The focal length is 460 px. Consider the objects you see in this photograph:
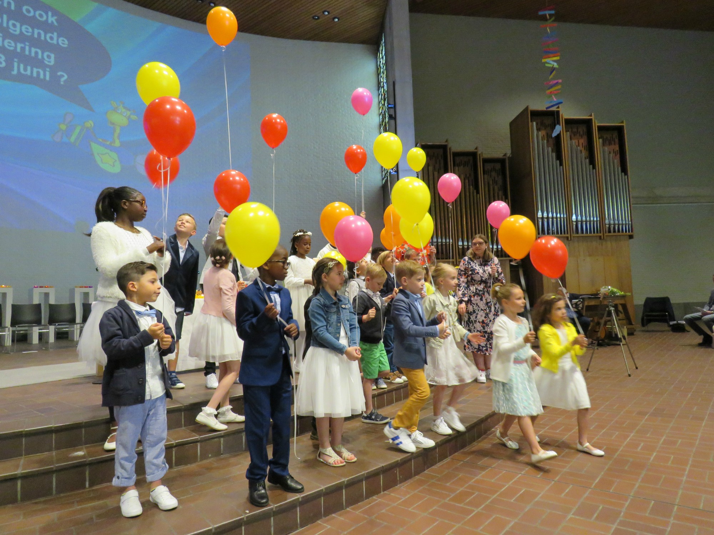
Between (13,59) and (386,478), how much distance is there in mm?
8316

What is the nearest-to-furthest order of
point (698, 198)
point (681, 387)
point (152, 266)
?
point (152, 266), point (681, 387), point (698, 198)

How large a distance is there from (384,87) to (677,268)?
8092 mm

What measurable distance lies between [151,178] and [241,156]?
5002 millimetres

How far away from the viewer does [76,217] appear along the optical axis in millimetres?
7684

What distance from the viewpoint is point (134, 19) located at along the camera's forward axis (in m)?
8.45

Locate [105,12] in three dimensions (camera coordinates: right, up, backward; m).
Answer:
(-4.44, 4.50, -8.15)

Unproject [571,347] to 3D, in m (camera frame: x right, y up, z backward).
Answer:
(1.42, -0.53, -3.05)

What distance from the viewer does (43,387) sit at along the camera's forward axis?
3832 millimetres

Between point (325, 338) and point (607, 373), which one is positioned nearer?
point (325, 338)

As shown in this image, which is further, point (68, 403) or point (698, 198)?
point (698, 198)

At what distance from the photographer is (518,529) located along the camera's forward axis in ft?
7.22

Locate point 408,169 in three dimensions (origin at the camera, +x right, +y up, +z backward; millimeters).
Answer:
(885, 1676, -7879)

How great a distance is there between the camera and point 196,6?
8.86m

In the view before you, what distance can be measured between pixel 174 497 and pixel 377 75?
33.0 ft

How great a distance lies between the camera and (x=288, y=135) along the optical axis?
998 cm

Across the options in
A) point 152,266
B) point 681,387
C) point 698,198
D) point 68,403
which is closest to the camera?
point 152,266

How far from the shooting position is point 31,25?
23.9ft

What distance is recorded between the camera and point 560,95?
36.0ft

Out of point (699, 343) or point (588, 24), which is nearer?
point (699, 343)

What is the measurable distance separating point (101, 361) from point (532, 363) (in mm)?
2732

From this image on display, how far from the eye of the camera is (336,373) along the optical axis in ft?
8.68

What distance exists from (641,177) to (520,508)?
11.1 m
